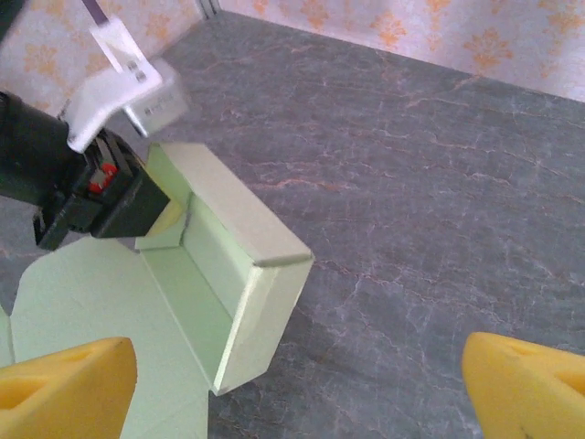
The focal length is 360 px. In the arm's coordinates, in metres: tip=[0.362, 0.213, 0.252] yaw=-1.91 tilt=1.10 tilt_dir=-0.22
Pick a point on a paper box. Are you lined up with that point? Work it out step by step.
Paper box: at (202, 299)
Going straight down, the gripper lands at: (363, 433)
Offset right in the image ≈ -0.111 m
Offset up in the image ≈ 0.088 m
Image right, in the arm's axes = (cos(yaw), sin(yaw)) = (cos(-1.91), sin(-1.91)) = (-0.333, -0.943)
Image up, in the arm's axes = (-sin(yaw), cos(yaw)) = (0.943, -0.333)
Move = offset right × image right + offset up × image up = -0.111 × (-0.333, -0.943) + 0.088 × (0.943, -0.333) = (0.120, 0.075) m
Target = tip + move = (0.362, 0.213) + (0.120, 0.075) = (0.482, 0.288) m
Length of the move = √(0.120² + 0.075²) = 0.142 m
Lined up (within 0.02 m)? 0.142 ≥ 0.02, so no
